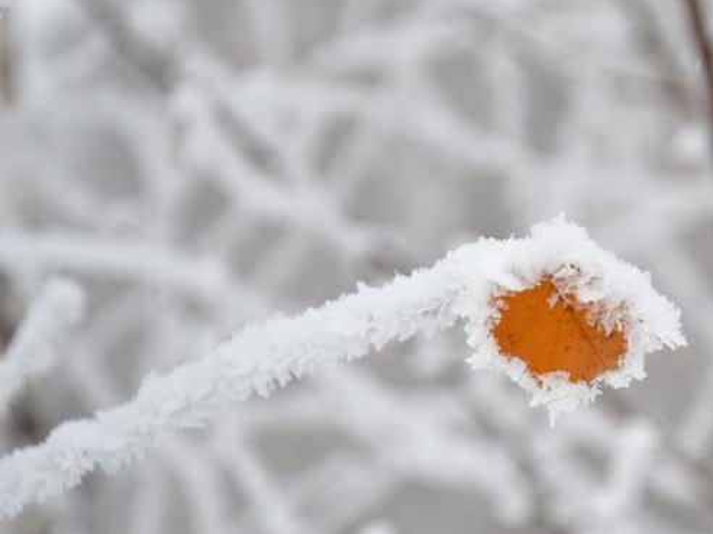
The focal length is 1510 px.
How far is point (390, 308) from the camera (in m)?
0.239
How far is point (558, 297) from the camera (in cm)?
23.4
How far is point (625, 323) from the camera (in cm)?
23.7
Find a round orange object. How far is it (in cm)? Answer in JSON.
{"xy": [555, 335], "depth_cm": 23.4}
